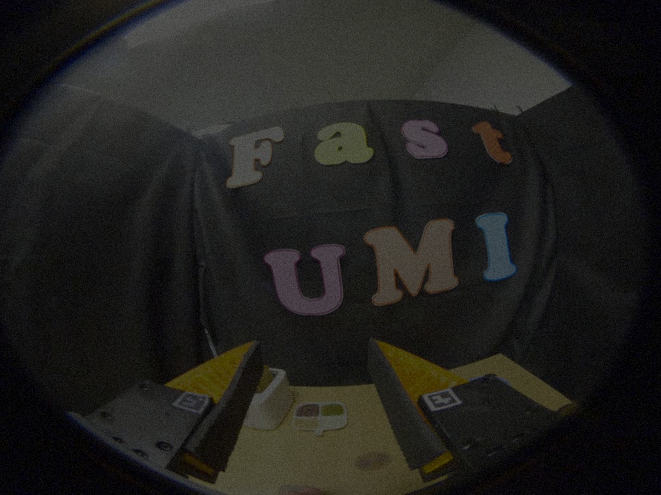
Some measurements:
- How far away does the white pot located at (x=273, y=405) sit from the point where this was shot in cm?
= 42.5
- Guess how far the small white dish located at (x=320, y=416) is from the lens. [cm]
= 46.5
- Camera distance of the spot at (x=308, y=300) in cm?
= 79.1
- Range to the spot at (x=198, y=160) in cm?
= 86.7
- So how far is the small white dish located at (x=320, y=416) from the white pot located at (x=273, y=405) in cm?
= 15.4
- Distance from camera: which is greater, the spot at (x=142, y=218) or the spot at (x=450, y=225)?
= spot at (x=450, y=225)
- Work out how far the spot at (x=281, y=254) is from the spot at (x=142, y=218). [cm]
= 55.5
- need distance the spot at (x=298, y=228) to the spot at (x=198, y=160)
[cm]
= 64.7
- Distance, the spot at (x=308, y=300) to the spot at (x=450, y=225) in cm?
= 62.1
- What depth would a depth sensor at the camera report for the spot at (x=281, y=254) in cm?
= 81.2
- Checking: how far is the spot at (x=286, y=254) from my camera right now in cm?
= 81.0
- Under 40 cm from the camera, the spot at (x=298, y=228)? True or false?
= false
